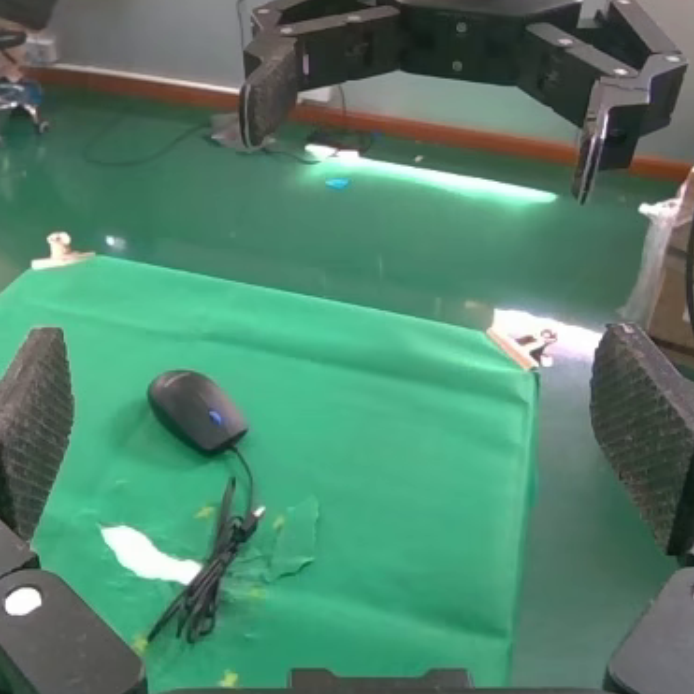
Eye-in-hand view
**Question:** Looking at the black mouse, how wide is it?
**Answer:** 5.7 cm.

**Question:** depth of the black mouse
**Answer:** 70.5 cm.

